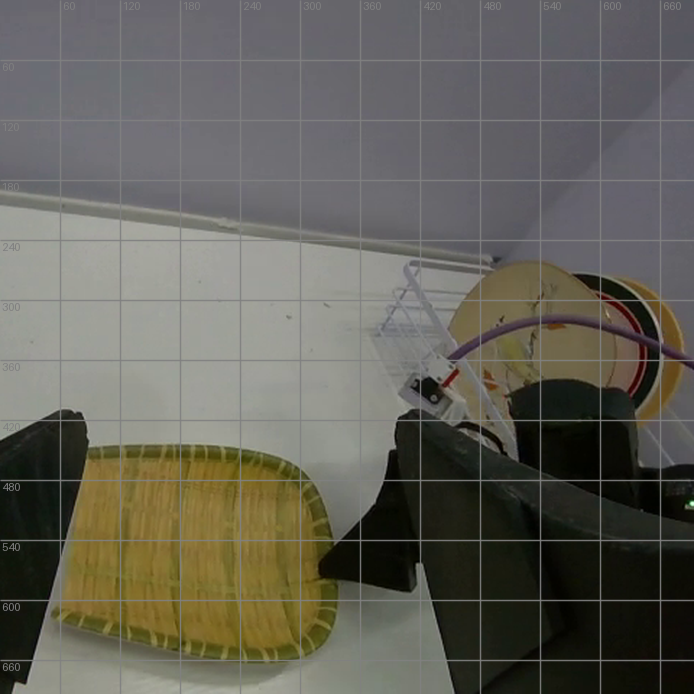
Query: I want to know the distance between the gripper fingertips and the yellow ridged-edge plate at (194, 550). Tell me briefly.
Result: Straight-line range from the fingertips to the yellow ridged-edge plate at (194, 550): 31.6 cm.
